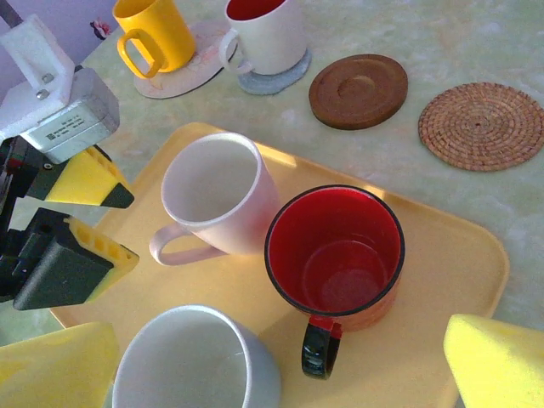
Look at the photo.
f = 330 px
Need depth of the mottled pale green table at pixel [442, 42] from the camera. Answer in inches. Approximately 15.1 in.
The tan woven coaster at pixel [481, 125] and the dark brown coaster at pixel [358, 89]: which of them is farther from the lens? My answer is the dark brown coaster.
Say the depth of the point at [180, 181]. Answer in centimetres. 27.1 cm, roughly.
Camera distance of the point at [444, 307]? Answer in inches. Roughly 9.8 in.
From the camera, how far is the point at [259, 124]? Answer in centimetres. It's about 40.5 cm away.
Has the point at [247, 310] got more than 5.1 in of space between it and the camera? yes
